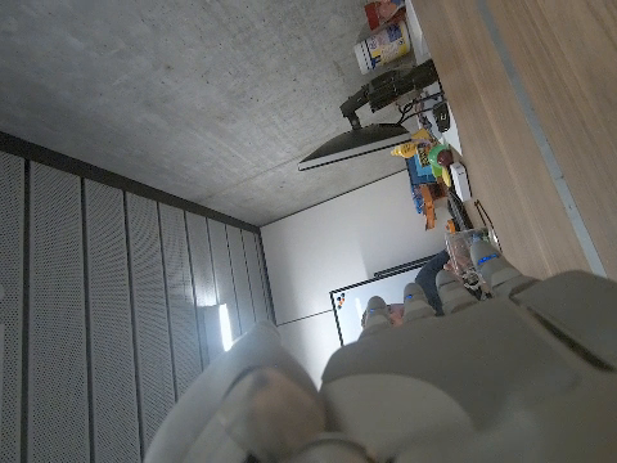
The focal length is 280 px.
**Question:** Tell me if the spot at (563, 90) is beyond 0.4 ft from the camera.
**Answer:** Yes

**Question:** Can you see whether the spot at (89, 387) or the spot at (148, 290) is farther from the camera?
**Answer:** The spot at (148, 290)

**Question:** I'd like the distance from the camera to the spot at (552, 163).
**Answer:** Approximately 0.8 ft

**Question:** When you look at this photo, can you tell me which of the two, the spot at (391, 202) or the spot at (10, 386), is positioned farther away from the camera that took it?
**Answer:** The spot at (391, 202)

**Question:** What depth would a depth sensor at the camera report for the spot at (336, 82)?
**Answer:** Approximately 4.5 ft

